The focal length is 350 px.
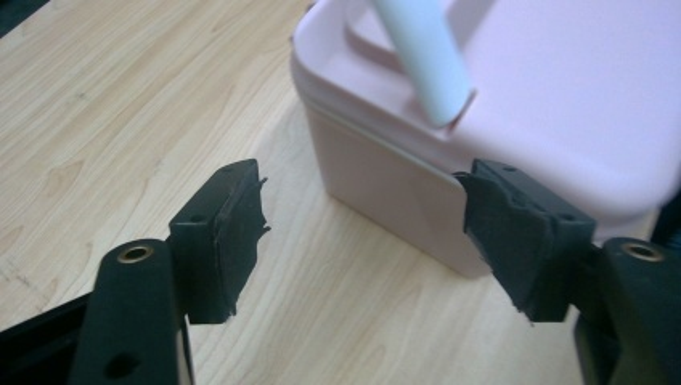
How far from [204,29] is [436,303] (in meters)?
0.332

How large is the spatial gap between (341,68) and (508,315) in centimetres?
19.9

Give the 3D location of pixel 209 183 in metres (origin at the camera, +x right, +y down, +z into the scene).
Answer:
(-0.034, -0.002, 0.091)

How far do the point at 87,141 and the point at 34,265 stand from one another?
0.108m

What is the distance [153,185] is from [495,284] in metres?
0.275

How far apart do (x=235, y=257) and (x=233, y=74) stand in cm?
28.2

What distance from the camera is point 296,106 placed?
1.011ft

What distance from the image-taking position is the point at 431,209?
0.623 ft

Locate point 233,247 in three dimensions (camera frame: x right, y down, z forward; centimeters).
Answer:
(-2.5, 1.3, 8.2)

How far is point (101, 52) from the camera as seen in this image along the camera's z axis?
0.340m

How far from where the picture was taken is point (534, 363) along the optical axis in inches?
8.89

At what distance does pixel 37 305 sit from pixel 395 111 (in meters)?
0.291

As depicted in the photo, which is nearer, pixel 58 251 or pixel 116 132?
pixel 58 251

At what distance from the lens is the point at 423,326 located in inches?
9.32

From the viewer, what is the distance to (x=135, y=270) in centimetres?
6.6

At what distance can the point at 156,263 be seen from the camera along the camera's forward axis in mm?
68

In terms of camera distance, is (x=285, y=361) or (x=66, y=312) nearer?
(x=66, y=312)

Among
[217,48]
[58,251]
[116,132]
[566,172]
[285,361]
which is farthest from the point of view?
[217,48]

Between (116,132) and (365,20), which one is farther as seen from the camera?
(116,132)

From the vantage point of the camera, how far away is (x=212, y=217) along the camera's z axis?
0.246 feet

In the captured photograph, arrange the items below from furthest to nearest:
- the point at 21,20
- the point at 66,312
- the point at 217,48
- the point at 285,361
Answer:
the point at 21,20
the point at 217,48
the point at 285,361
the point at 66,312

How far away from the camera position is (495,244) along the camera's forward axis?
0.299ft

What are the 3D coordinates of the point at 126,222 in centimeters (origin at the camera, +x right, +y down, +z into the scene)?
(-16.8, 2.4, 27.4)
